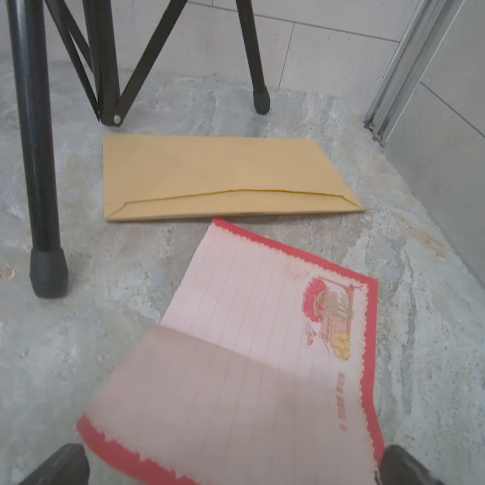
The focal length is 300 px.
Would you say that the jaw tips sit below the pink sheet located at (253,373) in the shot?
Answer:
yes
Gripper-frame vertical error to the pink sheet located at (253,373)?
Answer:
2.7 centimeters down
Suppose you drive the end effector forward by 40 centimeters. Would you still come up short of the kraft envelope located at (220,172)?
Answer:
no
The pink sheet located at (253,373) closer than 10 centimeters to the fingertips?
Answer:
yes
